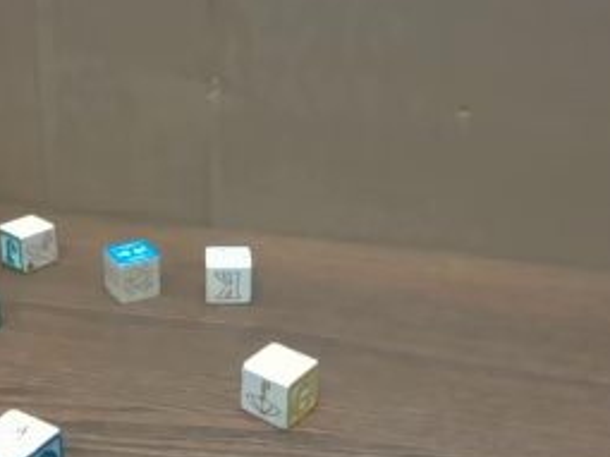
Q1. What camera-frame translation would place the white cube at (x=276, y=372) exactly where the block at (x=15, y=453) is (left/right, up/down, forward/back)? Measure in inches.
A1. 4.6 inches left, 1.1 inches down and 2.5 inches back.

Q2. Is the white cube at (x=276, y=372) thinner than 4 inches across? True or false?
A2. True.

